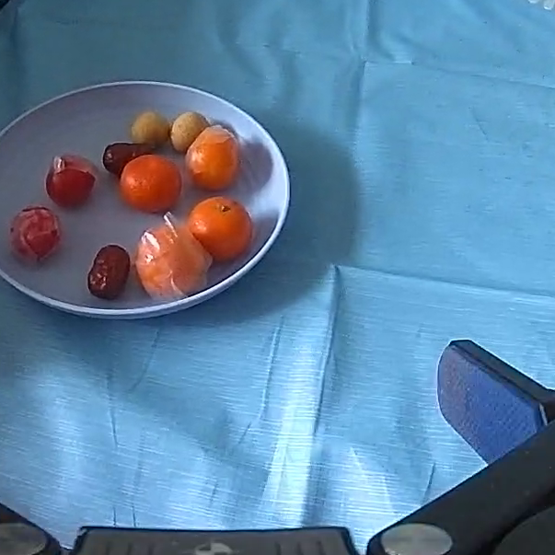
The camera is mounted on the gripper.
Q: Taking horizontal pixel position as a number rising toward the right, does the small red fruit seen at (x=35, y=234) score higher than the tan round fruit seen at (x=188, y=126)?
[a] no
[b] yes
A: [a]
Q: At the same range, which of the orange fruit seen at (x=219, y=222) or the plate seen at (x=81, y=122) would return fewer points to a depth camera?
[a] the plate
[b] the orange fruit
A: [b]
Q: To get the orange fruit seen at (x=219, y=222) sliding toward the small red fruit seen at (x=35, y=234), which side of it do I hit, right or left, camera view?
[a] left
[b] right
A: [b]
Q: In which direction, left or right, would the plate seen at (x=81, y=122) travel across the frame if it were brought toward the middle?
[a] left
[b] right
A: [b]
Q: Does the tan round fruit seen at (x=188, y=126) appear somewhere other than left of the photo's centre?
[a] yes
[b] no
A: [b]
